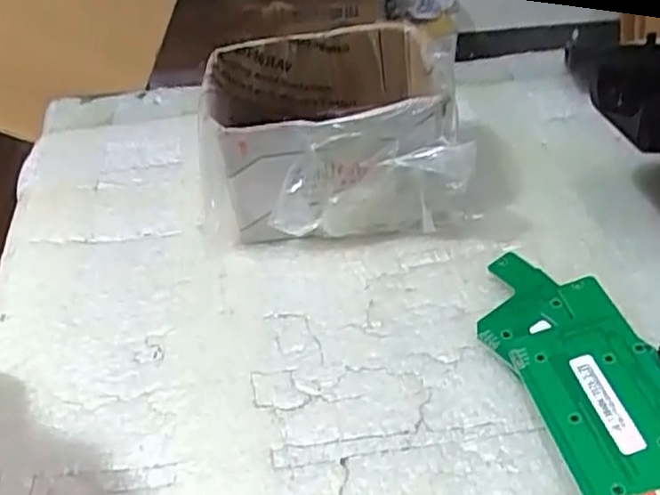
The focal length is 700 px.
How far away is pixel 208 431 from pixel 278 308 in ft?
0.246

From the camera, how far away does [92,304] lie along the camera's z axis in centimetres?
35.9

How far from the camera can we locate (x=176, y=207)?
42.7cm

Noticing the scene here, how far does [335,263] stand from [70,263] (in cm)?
14.6

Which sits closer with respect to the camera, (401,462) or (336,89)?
(401,462)

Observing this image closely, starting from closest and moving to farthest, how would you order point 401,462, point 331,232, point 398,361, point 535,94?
point 401,462 → point 398,361 → point 331,232 → point 535,94

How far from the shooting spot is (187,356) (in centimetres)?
33.9

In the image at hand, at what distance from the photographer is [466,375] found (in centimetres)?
32.6

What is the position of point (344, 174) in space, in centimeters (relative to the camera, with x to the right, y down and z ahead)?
(0.8, -3.9, 37.1)

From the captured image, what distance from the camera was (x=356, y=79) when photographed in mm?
441

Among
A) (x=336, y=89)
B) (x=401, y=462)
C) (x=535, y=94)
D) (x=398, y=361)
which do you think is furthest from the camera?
(x=535, y=94)

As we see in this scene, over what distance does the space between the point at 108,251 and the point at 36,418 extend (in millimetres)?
109

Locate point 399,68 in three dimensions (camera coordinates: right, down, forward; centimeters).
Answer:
(4.6, -11.8, 46.0)

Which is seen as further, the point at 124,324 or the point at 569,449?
the point at 124,324

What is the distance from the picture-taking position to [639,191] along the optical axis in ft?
1.376

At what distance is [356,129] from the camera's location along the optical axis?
0.354 metres

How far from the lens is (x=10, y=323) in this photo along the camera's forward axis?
1.166 ft

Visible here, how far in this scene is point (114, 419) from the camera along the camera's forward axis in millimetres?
313

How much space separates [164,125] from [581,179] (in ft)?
0.922

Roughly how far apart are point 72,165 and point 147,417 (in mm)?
201

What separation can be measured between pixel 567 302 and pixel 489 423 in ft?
0.243

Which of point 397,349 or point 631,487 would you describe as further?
point 397,349

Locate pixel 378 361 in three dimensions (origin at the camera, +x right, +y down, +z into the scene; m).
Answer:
(0.023, 0.054, 0.333)
